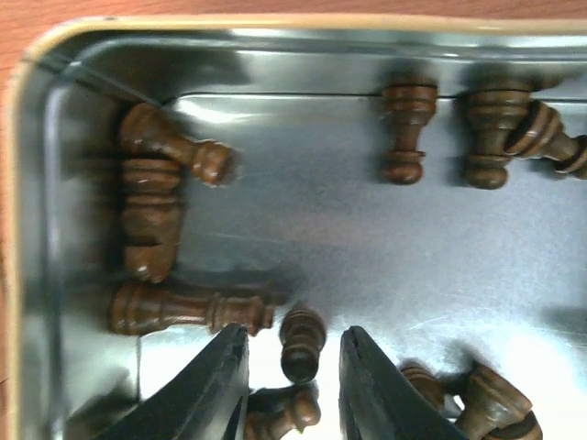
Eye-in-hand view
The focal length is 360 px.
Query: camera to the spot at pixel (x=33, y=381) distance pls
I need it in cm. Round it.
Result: Roughly 8 cm.
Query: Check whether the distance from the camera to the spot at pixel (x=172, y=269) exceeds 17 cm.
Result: No.
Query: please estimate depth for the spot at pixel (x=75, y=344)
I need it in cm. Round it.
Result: Roughly 9 cm.
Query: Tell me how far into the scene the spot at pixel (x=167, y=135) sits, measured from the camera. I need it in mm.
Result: Roughly 106 mm.
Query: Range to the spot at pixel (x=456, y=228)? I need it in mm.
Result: Roughly 115 mm.
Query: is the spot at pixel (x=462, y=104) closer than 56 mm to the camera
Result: No.
